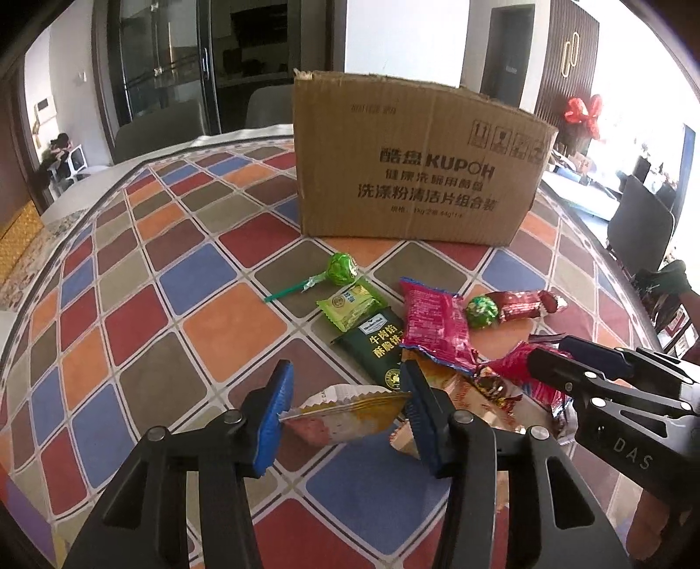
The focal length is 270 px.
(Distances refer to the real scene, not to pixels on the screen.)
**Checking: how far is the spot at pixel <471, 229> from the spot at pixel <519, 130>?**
11.1 centimetres

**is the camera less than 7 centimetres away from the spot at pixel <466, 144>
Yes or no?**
no

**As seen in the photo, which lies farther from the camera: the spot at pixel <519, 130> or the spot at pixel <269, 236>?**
the spot at pixel <269, 236>

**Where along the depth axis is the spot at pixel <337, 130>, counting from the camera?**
16.9 centimetres

